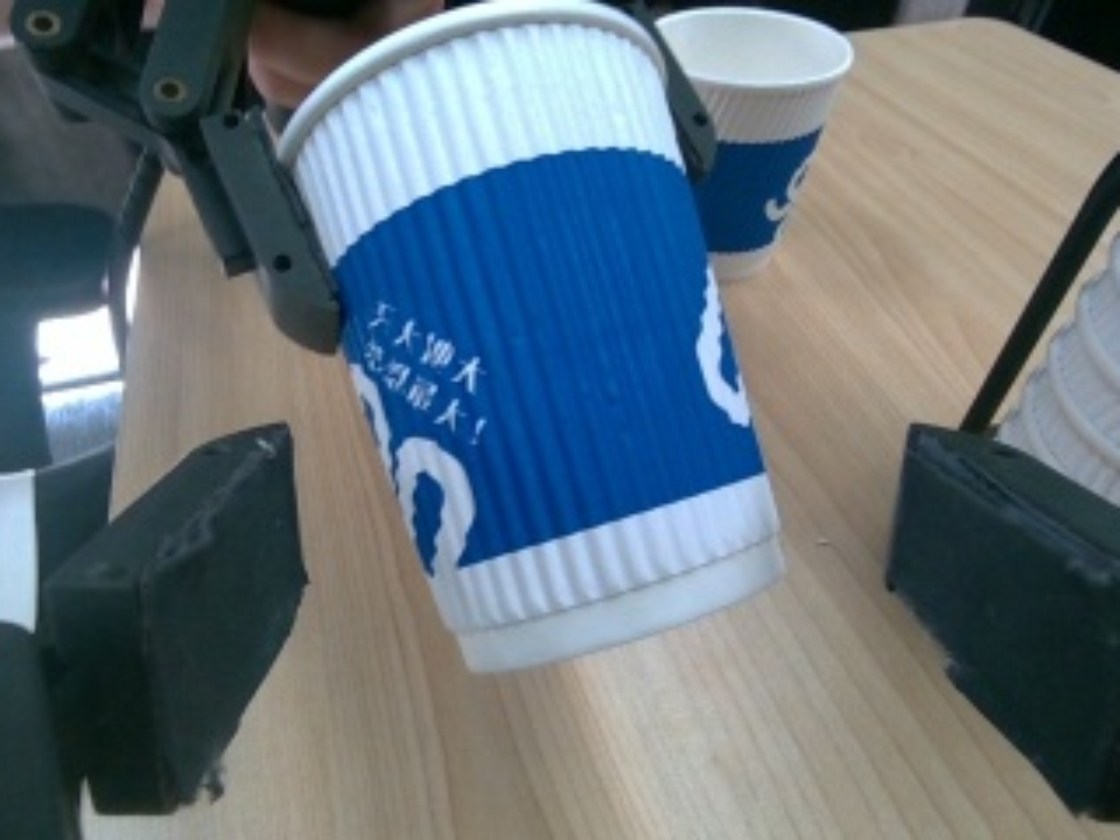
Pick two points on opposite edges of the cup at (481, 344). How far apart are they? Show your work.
Physical size ≈ 5.7 cm
Endpoints: (358, 384), (708, 271)
Apparent size = √((708 − 358)² + (384 − 271)²) = 368 px
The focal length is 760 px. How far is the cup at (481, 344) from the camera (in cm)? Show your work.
Distance = focal length × physical size / apparent size = 760 × 5.7 / 368 = 11.8 cm
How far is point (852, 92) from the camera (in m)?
0.47
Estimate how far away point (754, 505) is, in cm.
11.5
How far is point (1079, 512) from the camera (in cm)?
7.2
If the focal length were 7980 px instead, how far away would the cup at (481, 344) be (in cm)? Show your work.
Distance = focal length × physical size / apparent size = 7980 × 5.7 / 368 = 123.6 cm
